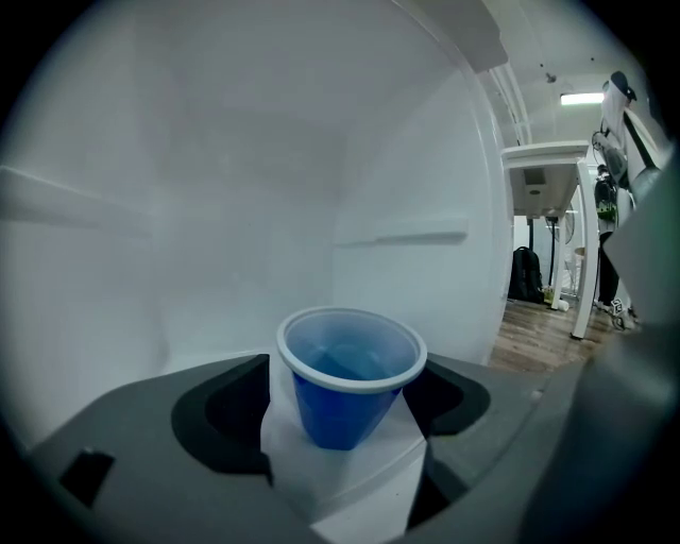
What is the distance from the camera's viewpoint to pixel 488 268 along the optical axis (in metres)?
0.073

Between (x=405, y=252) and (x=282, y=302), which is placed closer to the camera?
(x=405, y=252)

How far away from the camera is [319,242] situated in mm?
179

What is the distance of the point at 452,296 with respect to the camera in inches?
3.50

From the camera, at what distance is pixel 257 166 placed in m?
0.133

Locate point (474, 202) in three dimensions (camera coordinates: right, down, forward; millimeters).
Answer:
(81, -42, 75)

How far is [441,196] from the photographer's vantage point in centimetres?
9.0

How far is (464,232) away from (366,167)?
11.5 cm

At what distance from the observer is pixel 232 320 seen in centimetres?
14.6

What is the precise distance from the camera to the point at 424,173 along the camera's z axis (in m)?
0.098

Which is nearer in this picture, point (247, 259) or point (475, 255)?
point (475, 255)

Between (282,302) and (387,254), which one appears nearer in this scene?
(387,254)

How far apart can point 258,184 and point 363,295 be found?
152 mm

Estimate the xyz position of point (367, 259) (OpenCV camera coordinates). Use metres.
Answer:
(0.025, -0.012, 0.148)

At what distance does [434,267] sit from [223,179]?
0.195 metres

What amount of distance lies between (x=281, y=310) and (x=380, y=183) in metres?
0.165

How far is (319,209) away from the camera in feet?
0.563

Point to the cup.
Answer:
(349, 388)
